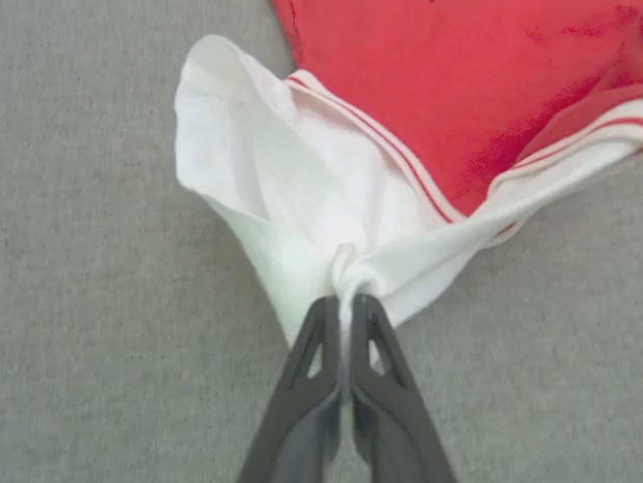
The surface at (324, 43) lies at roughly 10 in from the camera.
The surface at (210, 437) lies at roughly 6 in from the camera.
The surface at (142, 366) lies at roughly 6 in from the camera.
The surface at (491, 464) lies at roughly 6 in from the camera.
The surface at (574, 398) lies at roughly 7 in from the camera.
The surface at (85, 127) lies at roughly 8 in from the camera.
